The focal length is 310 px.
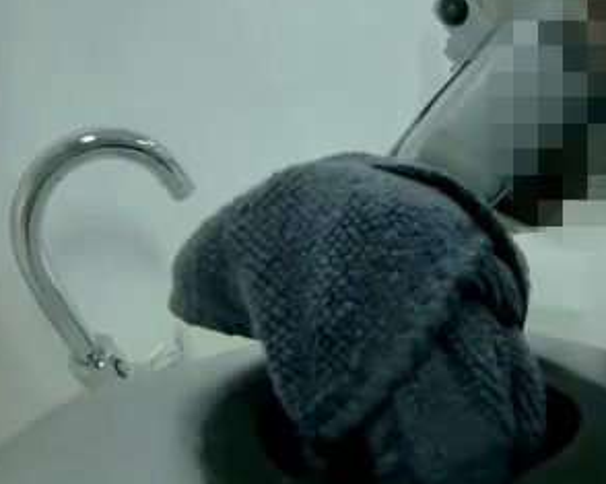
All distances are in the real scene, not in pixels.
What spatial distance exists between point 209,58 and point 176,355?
1.112ft

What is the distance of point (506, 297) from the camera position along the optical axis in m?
0.058

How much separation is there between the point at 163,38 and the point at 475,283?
0.371 meters

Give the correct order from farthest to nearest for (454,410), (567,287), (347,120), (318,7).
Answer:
(347,120) → (318,7) → (567,287) → (454,410)

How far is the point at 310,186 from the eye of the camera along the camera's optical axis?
0.075 metres

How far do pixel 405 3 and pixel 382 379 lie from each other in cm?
100.2

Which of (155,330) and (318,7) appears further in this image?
(318,7)

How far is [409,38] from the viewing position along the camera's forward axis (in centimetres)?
76.3

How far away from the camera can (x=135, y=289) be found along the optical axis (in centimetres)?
34.0

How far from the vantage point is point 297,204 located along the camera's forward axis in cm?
7.4

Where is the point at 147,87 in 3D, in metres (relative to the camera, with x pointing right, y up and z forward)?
(-0.168, 0.147, 0.300)

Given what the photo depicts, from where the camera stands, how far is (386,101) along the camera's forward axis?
0.720 metres

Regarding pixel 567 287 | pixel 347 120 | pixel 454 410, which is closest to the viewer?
pixel 454 410

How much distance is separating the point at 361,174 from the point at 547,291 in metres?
0.404

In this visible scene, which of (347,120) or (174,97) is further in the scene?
(347,120)

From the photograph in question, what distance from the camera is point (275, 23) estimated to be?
1.304 ft

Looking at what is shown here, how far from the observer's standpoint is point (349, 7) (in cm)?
51.8

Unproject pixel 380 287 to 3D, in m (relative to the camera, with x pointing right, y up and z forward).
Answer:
(0.015, -0.009, 0.062)

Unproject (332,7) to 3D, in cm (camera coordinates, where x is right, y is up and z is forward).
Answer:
(2.8, 43.2, 48.1)

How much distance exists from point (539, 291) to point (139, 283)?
1.566 ft

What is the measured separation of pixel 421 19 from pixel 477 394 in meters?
1.141

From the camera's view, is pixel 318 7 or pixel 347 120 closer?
pixel 318 7

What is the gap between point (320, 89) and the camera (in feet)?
1.680
